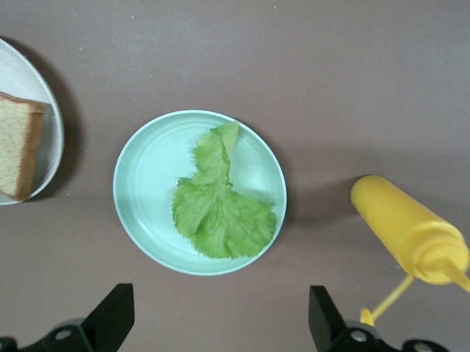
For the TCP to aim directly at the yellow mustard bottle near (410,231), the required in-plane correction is 5.3 inches to the right and 0.7 inches up.
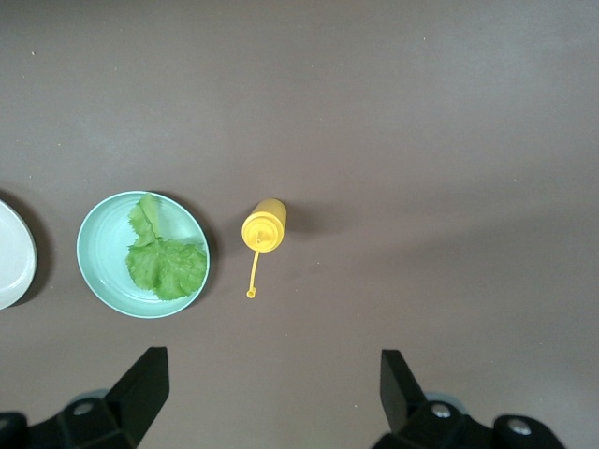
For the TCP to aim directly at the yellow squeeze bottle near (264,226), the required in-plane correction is 1.1 inches to the left and 1.2 inches up.
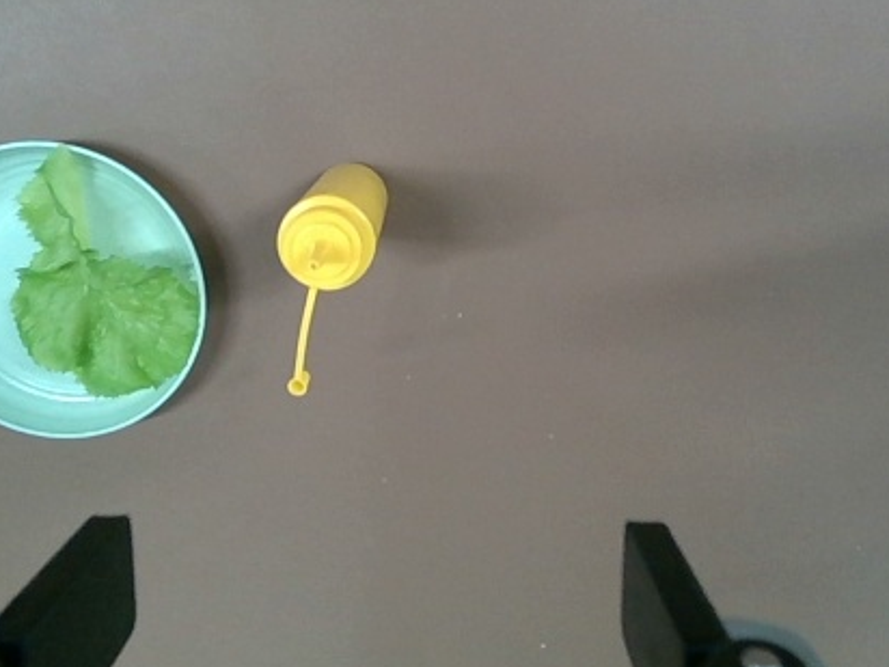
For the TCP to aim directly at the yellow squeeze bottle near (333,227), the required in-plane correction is 1.5 inches to the left and 1.4 inches up.
